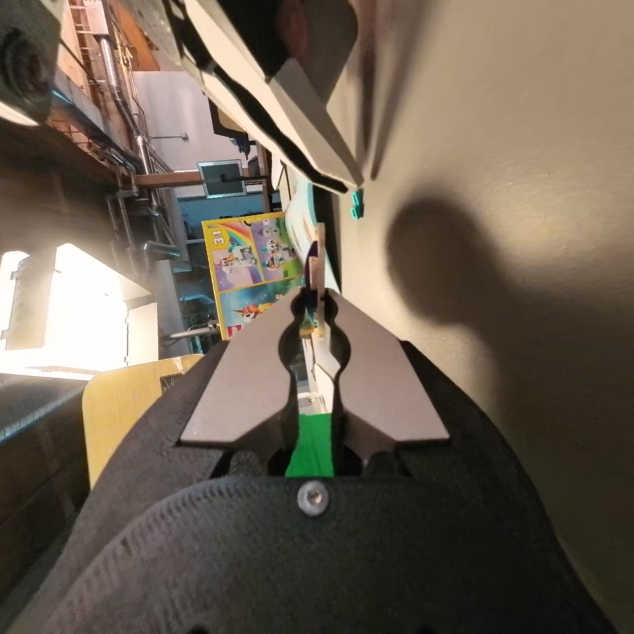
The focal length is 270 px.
- depth to the spot at pixel x=498, y=248: 3.0 inches
- depth to the round white plate at x=320, y=275: 4.8 inches
- depth to the spot at pixel x=79, y=464: 116.4 inches
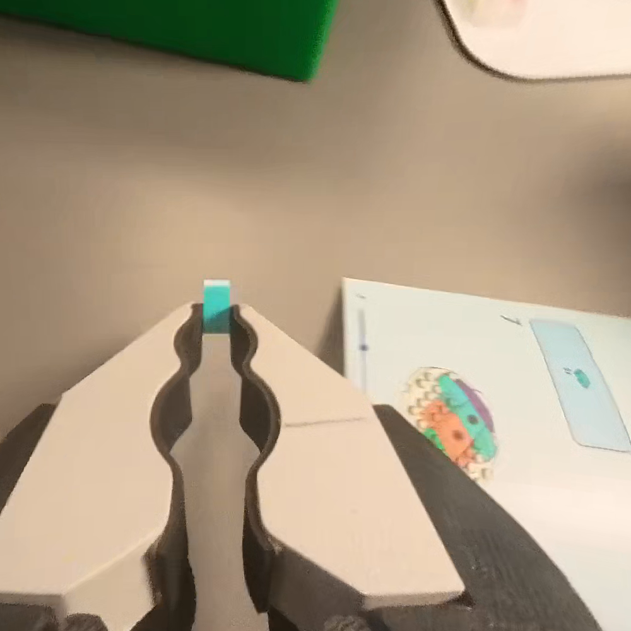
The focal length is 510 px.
- depth to the open instruction booklet at x=595, y=502: 6.3 inches
- depth to the small teal brick at x=216, y=305: 5.6 inches
- depth to the grey table at x=103, y=207: 8.0 inches
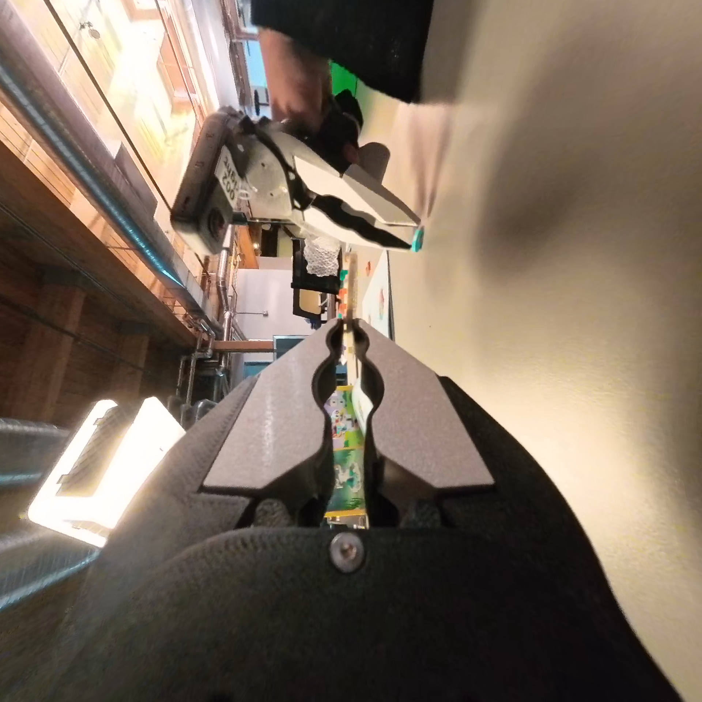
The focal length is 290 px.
- depth to the spot at pixel x=44, y=145: 86.7 inches
- depth to the spot at pixel x=91, y=591: 1.9 inches
- depth to the round plate at x=353, y=281: 5.7 inches
